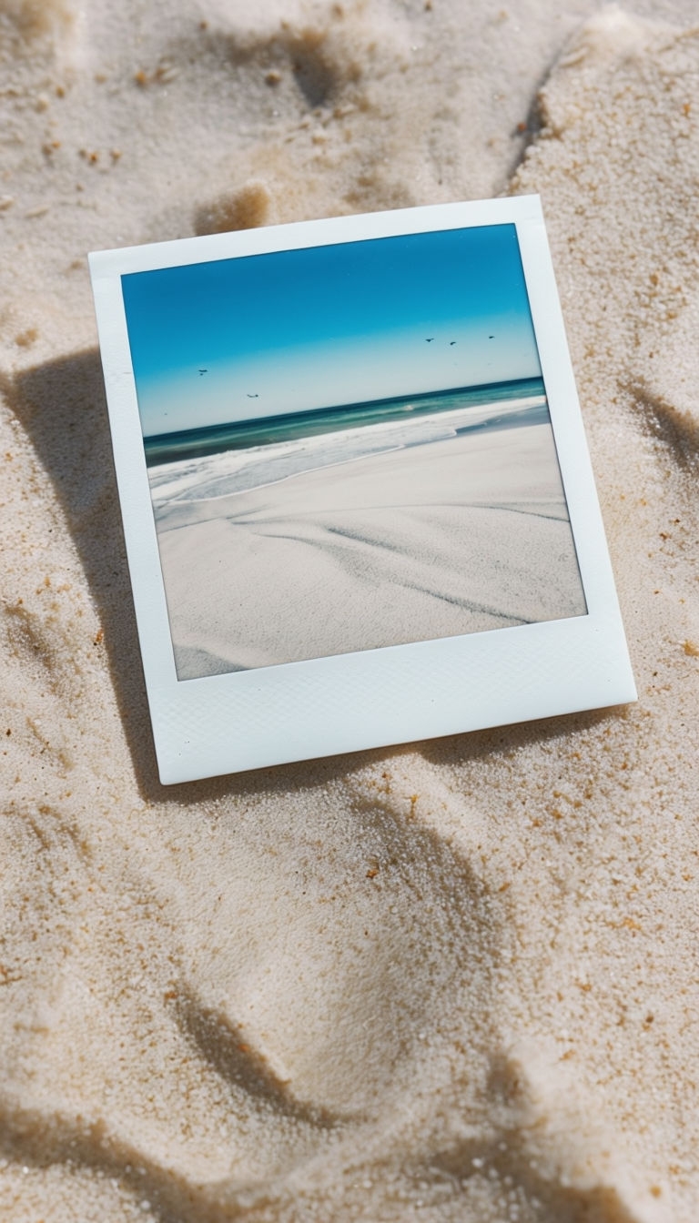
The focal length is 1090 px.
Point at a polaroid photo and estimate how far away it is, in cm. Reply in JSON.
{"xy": [354, 484], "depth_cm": 20.4}
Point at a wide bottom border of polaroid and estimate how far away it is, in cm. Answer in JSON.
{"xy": [389, 696], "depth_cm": 20.1}
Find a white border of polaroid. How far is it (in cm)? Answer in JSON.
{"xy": [393, 671], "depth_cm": 20.2}
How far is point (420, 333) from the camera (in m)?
0.207
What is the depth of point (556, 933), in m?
0.191
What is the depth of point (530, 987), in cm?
18.8
